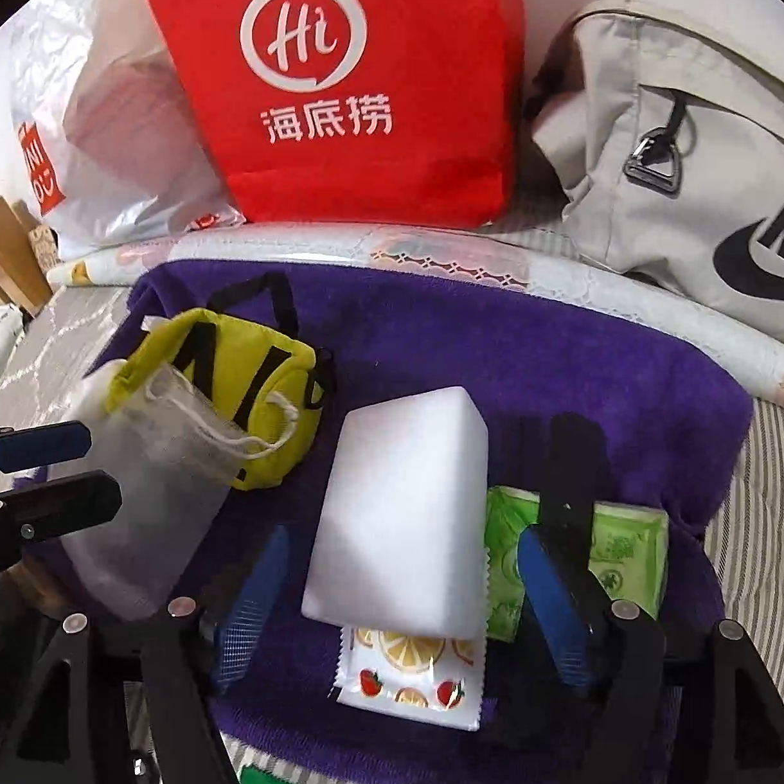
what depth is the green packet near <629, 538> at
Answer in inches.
About 4.7 in.
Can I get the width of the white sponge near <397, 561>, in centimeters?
About 5.4 cm.
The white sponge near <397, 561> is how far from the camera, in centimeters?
About 10.7 cm.
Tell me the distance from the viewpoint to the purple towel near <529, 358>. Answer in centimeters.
About 17.1 cm.
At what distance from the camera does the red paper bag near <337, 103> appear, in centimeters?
About 17.9 cm.
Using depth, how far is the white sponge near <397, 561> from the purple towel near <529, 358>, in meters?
About 0.111 m.
